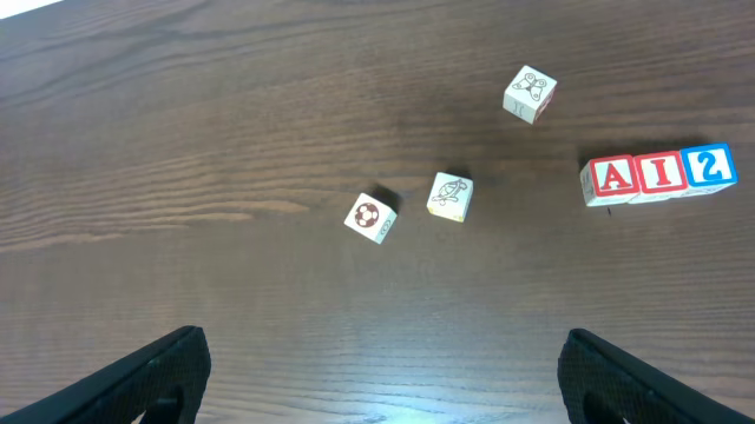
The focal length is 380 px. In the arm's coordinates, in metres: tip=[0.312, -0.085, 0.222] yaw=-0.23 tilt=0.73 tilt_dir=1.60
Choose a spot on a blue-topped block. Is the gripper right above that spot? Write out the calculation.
Blue-topped block: pixel (709, 164)
Going straight down, the gripper lands at: (440, 320)
Error right in the image: about 0.191 m
Error up in the image: about 0.108 m
Image right, in the arm's axes = (cos(yaw), sin(yaw)) = (cos(-0.23), sin(-0.23)) = (0.974, -0.228)
Image up, in the arm's axes = (-sin(yaw), cos(yaw)) = (0.228, 0.974)
Move = error right * image right + error up * image up = 0.191 * (0.974, -0.228) + 0.108 * (0.228, 0.974) = (0.211, 0.062) m
Target = tip + move = (0.312, -0.085) + (0.211, 0.062) = (0.523, -0.023) m
Length of the move = sqrt(0.211^2 + 0.062^2) = 0.220 m
Lined up (within 0.02 m)? 0.220 >= 0.02, so no
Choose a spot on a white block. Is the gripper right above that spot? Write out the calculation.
White block: pixel (371, 218)
Going straight down, the gripper lands at: (440, 320)
Error right in the image: about -0.054 m
Error up in the image: about 0.081 m
Image right, in the arm's axes = (cos(yaw), sin(yaw)) = (cos(-0.23), sin(-0.23)) = (0.974, -0.228)
Image up, in the arm's axes = (-sin(yaw), cos(yaw)) = (0.228, 0.974)
Move = error right * image right + error up * image up = -0.054 * (0.974, -0.228) + 0.081 * (0.228, 0.974) = (-0.034, 0.091) m
Target = tip + move = (0.312, -0.085) + (-0.034, 0.091) = (0.278, 0.006) m
Length of the move = sqrt((-0.034)^2 + 0.091^2) = 0.097 m
Lined up (within 0.02 m)? 0.097 >= 0.02, so no
